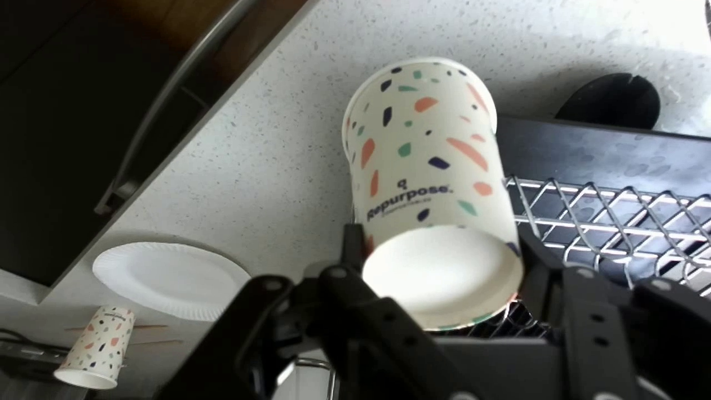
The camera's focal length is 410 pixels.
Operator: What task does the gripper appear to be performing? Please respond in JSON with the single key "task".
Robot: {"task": "handling a patterned paper cup above a kitchen counter"}
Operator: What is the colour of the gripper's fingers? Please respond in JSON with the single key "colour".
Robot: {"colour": "black"}
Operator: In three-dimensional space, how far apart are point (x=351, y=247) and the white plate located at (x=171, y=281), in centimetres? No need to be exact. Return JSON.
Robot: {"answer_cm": 55}
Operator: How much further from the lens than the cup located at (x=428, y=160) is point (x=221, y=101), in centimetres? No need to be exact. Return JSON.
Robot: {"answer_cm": 21}
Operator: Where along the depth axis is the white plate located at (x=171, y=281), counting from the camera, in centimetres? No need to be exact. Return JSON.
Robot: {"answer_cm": 60}
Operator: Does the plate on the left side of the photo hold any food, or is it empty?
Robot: It is empty.
